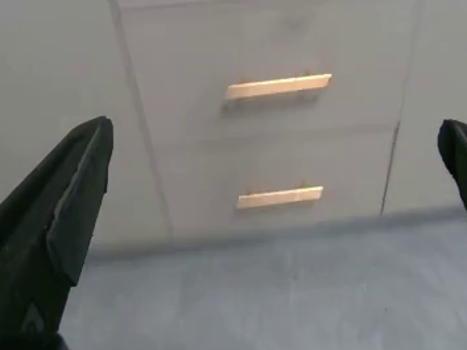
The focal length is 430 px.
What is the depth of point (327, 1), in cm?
59.6
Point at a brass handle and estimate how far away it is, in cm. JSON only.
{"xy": [311, 82], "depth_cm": 66.7}
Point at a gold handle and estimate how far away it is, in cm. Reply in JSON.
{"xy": [304, 194], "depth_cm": 81.8}
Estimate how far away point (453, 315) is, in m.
0.743
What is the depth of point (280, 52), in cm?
63.3
